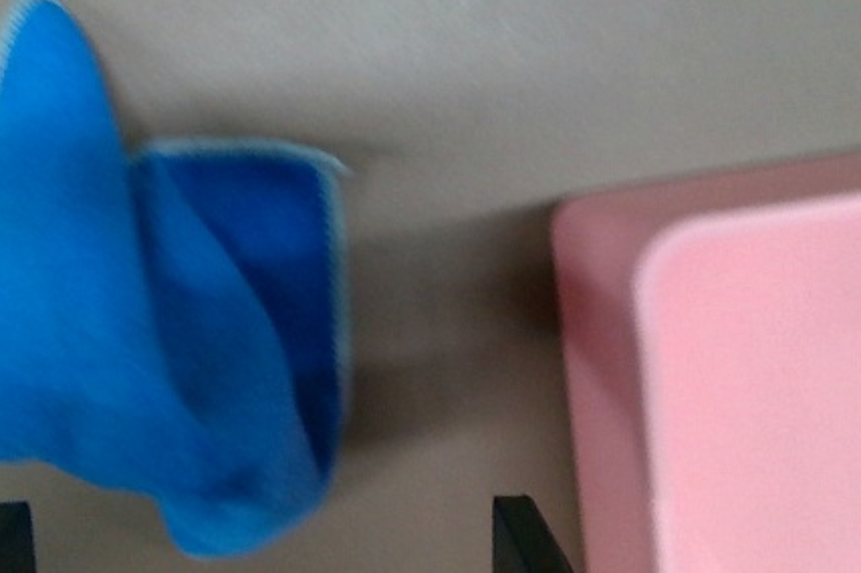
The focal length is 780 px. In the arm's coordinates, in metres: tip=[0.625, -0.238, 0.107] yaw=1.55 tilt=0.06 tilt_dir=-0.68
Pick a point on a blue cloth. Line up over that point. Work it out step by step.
Blue cloth: at (148, 341)
Where the gripper would land: (294, 345)
Gap right in the picture ≈ -0.046 m
Gap up in the picture ≈ 0.008 m
Picture right, in the arm's axes = (cos(yaw), sin(yaw)) = (cos(1.55), sin(1.55)) = (0.021, 1.000)
Picture up, in the arm's axes = (-sin(yaw), cos(yaw)) = (-1.000, 0.021)
Move = gap right × picture right + gap up × picture up = -0.046 × (0.021, 1.000) + 0.008 × (-1.000, 0.021) = (-0.009, -0.046) m
Goal = tip + move = (0.625, -0.238) + (-0.009, -0.046) = (0.616, -0.284) m
Distance to move = √((-0.009)² + (-0.046)²) = 0.047 m
Lined up before the move (within 0.02 m)? 0.047 ≥ 0.02, so no
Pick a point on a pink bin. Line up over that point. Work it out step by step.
Pink bin: at (763, 317)
Where the gripper would land: (294, 345)
Gap right in the picture ≈ 0.163 m
Gap up in the picture ≈ 0.009 m
Picture right, in the arm's axes = (cos(yaw), sin(yaw)) = (cos(1.55), sin(1.55)) = (0.021, 1.000)
Picture up, in the arm's axes = (-sin(yaw), cos(yaw)) = (-1.000, 0.021)
Move = gap right × picture right + gap up × picture up = 0.163 × (0.021, 1.000) + 0.009 × (-1.000, 0.021) = (-0.006, 0.163) m
Goal = tip + move = (0.625, -0.238) + (-0.006, 0.163) = (0.619, -0.075) m
Distance to move = √((-0.006)² + 0.163²) = 0.163 m
Lined up before the move (within 0.02 m)? 0.163 ≥ 0.02, so no
